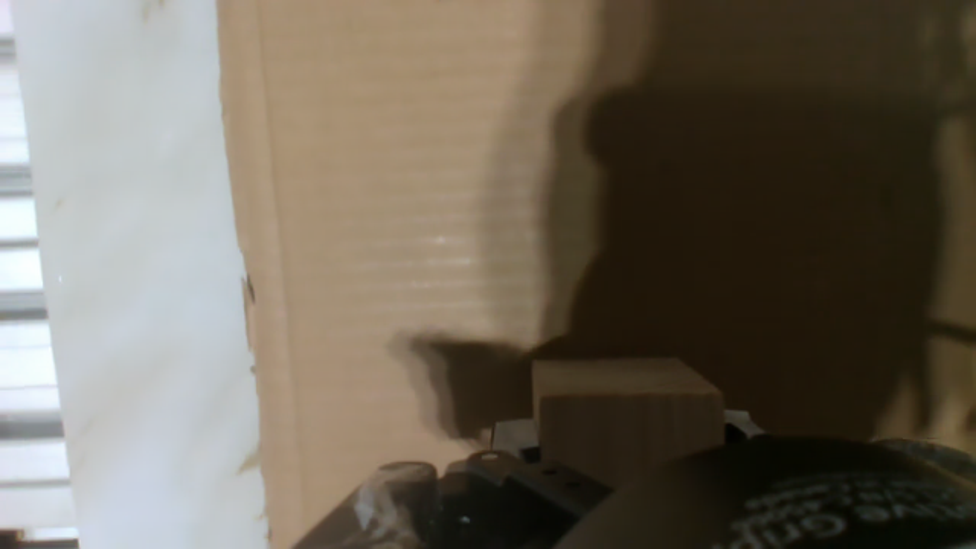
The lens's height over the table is 24.6 cm.
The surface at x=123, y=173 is 0.0 cm above the table.
